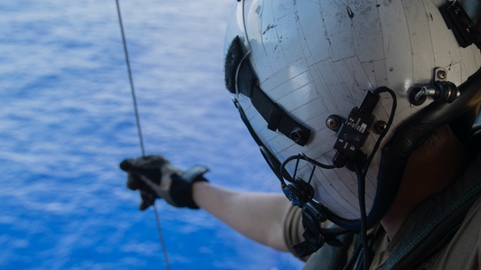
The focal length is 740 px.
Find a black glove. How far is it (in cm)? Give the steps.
Pixel: (162, 181)
Edge pixels: (120, 168), (207, 181)
Apparent span = √((207 - 120)² + (181 - 168)²) = 88 px
True span ≈ 15.0 cm
Depth = focal length × true span / apparent span = 740 × 15.0 / 88 = 126.1 cm
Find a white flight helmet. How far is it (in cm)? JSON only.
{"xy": [349, 72], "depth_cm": 70.8}
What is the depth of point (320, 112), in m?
0.729
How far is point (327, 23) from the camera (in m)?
0.714
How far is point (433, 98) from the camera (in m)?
0.706
